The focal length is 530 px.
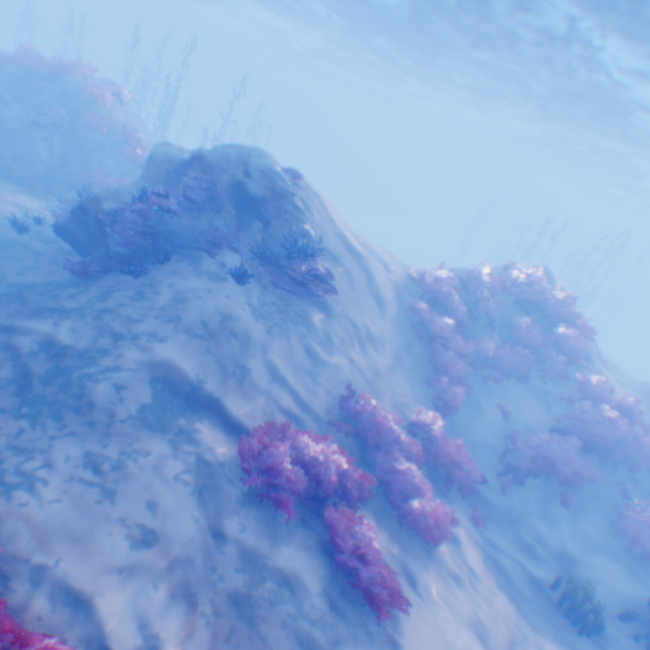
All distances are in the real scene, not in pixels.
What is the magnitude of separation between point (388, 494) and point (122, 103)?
849 inches

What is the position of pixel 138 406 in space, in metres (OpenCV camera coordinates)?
(-3.04, 1.32, 8.29)

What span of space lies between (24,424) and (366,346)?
25.0 feet

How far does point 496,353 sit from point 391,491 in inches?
282

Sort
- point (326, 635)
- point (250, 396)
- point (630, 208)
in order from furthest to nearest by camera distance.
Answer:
point (630, 208) → point (250, 396) → point (326, 635)

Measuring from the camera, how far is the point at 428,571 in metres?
9.53

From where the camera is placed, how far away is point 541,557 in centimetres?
1288

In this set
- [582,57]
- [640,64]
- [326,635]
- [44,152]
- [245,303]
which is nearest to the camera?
[326,635]

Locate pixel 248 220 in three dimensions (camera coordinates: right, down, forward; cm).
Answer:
(-189, -251, 1254)

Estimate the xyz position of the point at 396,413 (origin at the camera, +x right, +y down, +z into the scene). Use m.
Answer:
(1.45, 1.90, 11.98)

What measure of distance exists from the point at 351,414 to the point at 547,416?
272 inches

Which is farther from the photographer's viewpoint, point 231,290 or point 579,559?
point 579,559

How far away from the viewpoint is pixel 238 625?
6600 millimetres

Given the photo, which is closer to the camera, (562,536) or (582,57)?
(562,536)

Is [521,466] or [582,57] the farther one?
[582,57]

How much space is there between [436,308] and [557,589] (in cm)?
735

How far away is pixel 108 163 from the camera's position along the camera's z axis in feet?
65.5

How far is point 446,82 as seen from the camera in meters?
39.6

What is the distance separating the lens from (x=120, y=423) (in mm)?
7972

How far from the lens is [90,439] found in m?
7.62

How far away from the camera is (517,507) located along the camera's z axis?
13.7 meters

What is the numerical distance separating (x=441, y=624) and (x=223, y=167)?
10.0 m

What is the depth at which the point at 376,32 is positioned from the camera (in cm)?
3303
